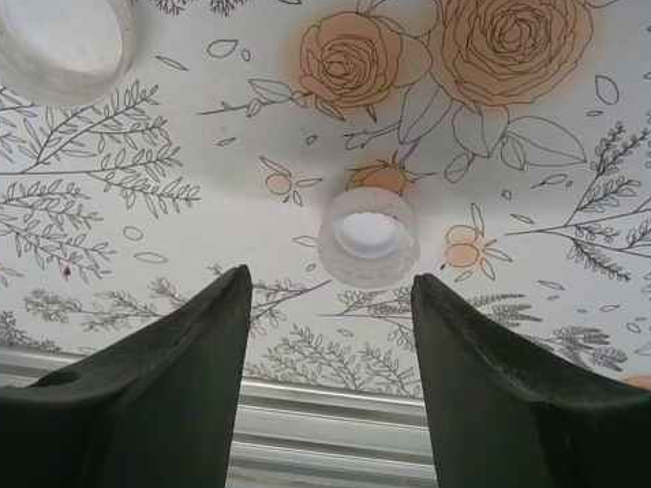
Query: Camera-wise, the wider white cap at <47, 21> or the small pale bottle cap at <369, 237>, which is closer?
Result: the wider white cap
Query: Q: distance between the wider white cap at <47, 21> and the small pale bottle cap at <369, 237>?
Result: 0.108 meters
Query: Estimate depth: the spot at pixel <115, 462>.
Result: 0.062 meters
